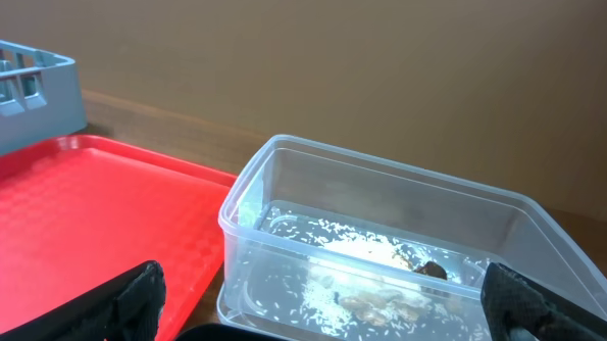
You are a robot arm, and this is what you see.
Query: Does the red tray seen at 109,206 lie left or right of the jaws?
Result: left
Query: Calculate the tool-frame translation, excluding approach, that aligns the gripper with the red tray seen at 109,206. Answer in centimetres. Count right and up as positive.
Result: [-24.0, -13.2]
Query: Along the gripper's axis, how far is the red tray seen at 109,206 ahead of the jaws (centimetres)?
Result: 23.6
